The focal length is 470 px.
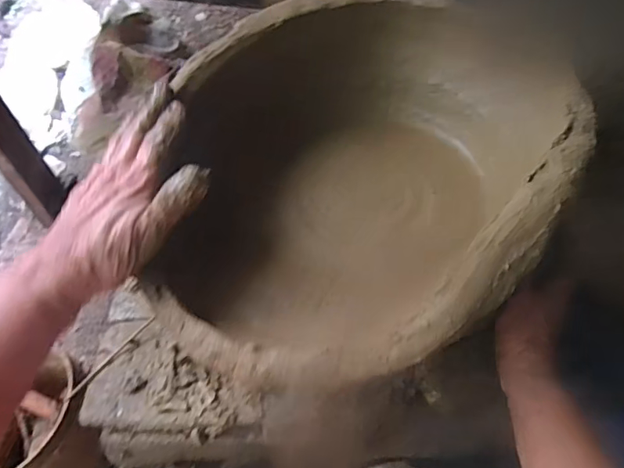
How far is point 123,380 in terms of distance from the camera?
0.54 m

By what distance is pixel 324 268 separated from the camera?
0.39m

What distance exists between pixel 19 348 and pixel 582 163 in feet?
1.16

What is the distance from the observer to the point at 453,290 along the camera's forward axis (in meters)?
0.26

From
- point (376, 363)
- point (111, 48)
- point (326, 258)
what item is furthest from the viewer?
point (111, 48)

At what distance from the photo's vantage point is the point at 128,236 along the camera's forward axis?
0.974 ft

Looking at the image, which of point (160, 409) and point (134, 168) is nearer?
point (134, 168)

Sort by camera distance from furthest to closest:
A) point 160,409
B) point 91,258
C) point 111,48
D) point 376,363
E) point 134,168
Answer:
point 111,48 → point 160,409 → point 134,168 → point 91,258 → point 376,363

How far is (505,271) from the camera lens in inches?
10.58

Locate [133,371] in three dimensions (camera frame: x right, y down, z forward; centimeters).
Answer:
(-19.7, 15.3, 54.6)

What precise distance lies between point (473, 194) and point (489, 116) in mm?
79

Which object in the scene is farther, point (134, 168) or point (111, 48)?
point (111, 48)

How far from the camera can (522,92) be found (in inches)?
15.81

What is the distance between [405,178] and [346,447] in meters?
0.30

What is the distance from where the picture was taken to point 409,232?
40.8cm

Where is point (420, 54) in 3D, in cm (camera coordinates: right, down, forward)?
(11.3, -18.7, 47.7)

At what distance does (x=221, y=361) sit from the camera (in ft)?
0.95

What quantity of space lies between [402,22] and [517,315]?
0.31 meters

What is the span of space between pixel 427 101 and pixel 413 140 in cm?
4.4

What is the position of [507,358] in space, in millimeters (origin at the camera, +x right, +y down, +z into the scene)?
(156, 98, 367)

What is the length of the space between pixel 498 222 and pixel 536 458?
17.4 centimetres

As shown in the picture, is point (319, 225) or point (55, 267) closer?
point (55, 267)

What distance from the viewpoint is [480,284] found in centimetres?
26.4
